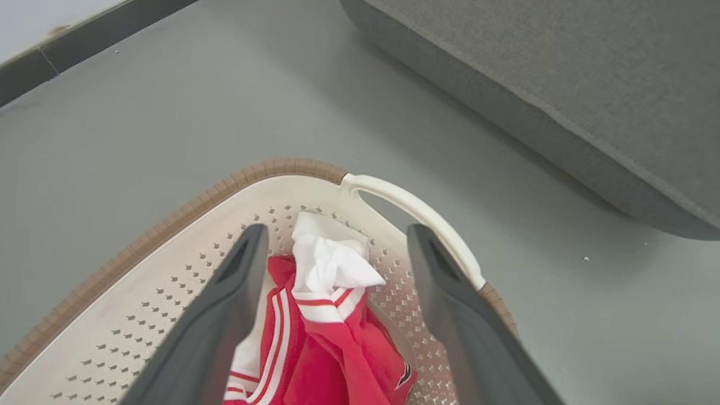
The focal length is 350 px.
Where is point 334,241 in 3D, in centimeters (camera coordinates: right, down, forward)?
(-1.9, 2.8, 24.9)

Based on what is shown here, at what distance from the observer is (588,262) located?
17.05 inches

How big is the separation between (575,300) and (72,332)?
48.2cm

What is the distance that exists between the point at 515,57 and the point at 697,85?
141mm

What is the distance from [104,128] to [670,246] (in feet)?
2.500

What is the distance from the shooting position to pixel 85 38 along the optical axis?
470 mm

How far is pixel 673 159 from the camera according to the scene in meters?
0.299

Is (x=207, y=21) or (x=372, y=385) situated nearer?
(x=372, y=385)

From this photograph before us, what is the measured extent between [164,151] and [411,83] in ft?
1.186

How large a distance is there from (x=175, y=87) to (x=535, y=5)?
1.484 feet

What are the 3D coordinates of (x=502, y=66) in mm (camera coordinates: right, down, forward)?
(143, -137, 354)

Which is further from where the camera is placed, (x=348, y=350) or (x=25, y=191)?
(x=25, y=191)

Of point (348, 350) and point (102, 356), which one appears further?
point (102, 356)

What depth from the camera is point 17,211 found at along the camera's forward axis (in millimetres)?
375

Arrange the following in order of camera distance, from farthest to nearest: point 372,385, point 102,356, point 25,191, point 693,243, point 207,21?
point 207,21 > point 693,243 > point 25,191 > point 102,356 > point 372,385

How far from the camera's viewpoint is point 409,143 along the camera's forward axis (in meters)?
0.484

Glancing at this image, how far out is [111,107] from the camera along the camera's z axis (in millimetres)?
456

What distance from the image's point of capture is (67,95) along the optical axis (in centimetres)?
45.6

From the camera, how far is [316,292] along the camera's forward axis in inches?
8.71

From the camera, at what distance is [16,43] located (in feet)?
1.349

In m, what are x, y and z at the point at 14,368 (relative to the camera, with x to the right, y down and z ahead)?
(-0.202, 0.098, 0.183)

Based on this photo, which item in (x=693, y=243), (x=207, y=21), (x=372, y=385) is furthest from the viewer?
(x=207, y=21)

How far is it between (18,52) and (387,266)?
1.803 feet
